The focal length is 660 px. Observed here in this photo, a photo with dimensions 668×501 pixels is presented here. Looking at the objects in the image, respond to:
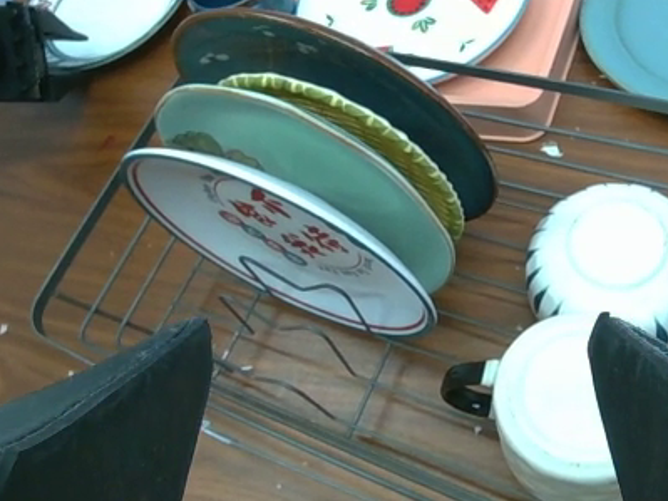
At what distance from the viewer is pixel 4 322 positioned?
0.58 meters

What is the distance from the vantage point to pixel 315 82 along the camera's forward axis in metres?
0.37

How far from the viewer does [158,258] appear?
555 mm

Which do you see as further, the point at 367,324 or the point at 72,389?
the point at 367,324

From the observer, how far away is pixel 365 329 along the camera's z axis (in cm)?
43.8

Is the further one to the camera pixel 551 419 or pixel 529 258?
pixel 529 258

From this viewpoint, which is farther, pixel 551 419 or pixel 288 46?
pixel 288 46

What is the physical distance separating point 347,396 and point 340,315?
0.180ft

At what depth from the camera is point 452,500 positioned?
0.40m

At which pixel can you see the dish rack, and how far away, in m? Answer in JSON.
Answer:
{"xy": [107, 235], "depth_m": 0.587}

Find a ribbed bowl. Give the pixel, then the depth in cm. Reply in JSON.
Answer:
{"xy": [618, 260], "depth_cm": 35.3}

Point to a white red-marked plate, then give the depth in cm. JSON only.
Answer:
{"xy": [275, 240], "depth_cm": 42.5}

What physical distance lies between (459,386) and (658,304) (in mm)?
118

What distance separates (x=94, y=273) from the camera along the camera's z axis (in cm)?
57.2

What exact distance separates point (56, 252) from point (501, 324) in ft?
1.28

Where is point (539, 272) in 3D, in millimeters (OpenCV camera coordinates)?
(121, 13, 379)

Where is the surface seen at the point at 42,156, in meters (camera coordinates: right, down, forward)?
(-0.277, -0.090, 0.659)

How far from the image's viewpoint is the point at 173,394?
12.9cm

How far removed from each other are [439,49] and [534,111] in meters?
0.10

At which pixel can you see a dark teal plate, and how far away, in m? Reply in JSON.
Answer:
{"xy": [342, 67], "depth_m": 0.348}

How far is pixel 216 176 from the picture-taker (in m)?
0.37
